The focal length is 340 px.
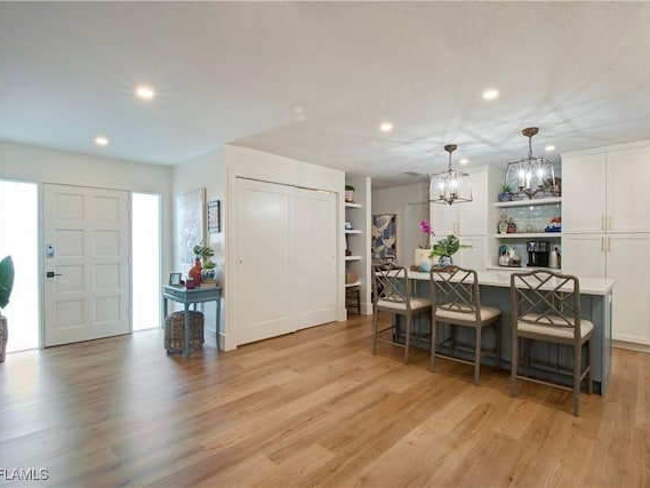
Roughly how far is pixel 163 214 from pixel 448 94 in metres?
4.34

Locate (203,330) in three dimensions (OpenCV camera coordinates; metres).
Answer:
(-1.52, 1.09, 4.37)

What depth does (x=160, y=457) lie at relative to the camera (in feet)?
6.80

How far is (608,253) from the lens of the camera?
4088 millimetres

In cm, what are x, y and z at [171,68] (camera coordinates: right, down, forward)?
(-102, -118, 232)

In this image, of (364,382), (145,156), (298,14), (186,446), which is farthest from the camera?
(145,156)

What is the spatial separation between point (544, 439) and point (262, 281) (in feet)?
10.8

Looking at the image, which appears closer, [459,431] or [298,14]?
[298,14]

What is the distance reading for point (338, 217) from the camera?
5.53 m

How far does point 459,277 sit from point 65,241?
4.80m

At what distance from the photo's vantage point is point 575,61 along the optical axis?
2.16 metres

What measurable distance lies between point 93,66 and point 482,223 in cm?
492

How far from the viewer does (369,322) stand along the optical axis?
5.40 m

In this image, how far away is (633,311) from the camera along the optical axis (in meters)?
3.92

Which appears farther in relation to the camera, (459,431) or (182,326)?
(182,326)

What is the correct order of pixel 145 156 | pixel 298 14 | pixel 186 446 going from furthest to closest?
pixel 145 156, pixel 186 446, pixel 298 14

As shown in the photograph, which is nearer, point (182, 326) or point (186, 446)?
point (186, 446)

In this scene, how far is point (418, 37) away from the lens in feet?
6.39

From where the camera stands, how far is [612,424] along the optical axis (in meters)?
2.31

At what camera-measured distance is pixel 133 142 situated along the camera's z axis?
13.2ft

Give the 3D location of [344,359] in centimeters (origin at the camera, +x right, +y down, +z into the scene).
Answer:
(21, 125, 372)

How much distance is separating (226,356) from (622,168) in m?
5.13

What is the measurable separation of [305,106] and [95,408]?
2.95 m
